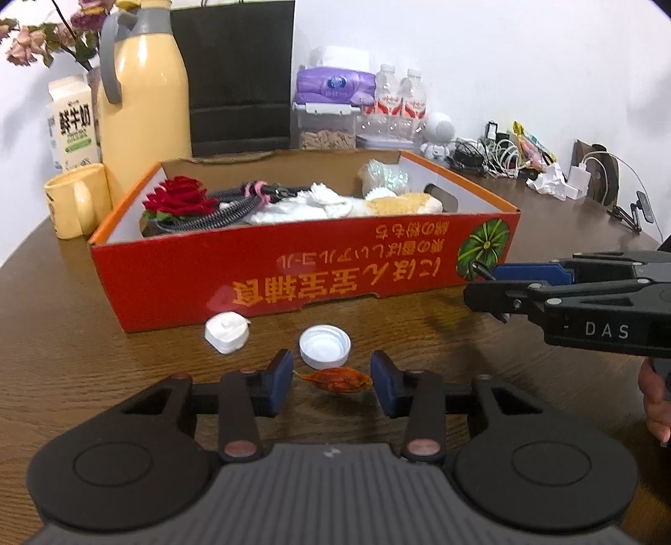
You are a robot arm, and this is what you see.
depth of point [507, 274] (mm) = 195
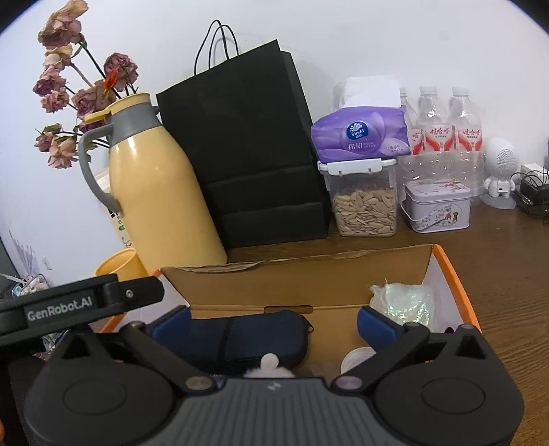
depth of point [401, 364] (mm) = 65
